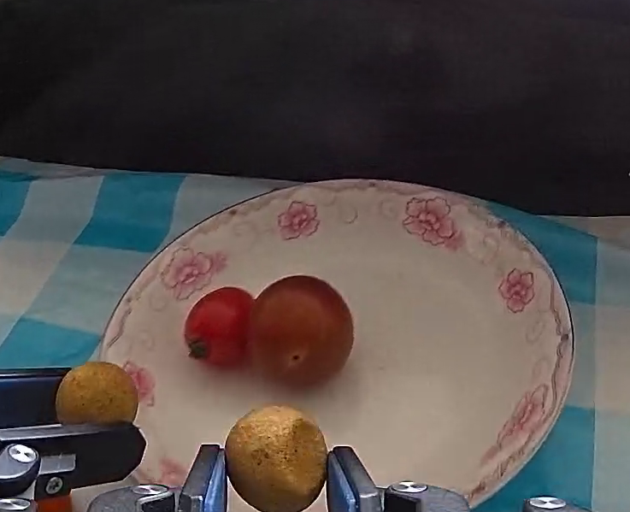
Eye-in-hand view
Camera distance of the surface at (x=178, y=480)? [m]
0.195 m
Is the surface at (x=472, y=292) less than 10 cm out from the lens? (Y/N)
N
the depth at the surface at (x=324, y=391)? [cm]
23.7 cm
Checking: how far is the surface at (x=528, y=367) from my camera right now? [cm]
21.5 cm
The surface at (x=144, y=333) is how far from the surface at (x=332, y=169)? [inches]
5.3 in
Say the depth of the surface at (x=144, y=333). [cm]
25.1 cm
